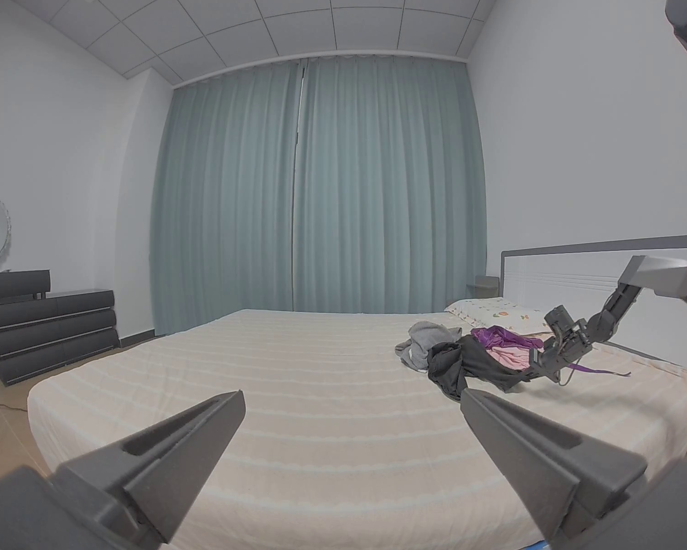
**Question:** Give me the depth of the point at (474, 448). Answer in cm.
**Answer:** 33.2 centimetres

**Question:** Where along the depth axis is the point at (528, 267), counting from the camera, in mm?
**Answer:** 1250 millimetres

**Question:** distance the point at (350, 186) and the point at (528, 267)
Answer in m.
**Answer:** 1.482 metres

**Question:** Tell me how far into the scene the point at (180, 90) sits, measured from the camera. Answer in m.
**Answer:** 2.048 metres

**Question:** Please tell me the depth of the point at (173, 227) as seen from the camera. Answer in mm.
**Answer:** 2098 millimetres

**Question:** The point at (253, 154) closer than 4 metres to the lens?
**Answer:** Yes

